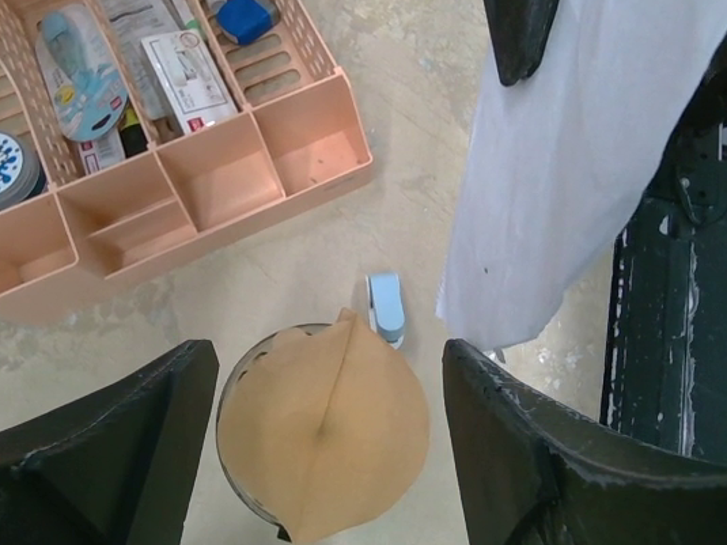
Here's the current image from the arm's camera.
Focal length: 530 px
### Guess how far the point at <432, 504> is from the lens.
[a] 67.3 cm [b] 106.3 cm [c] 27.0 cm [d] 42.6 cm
[d]

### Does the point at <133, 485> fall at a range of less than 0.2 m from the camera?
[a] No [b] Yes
[b]

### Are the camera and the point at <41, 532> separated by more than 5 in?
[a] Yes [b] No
[b]

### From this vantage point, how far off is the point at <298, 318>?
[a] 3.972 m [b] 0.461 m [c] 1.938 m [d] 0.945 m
[b]

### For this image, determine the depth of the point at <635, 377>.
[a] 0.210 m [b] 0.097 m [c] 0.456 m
[c]

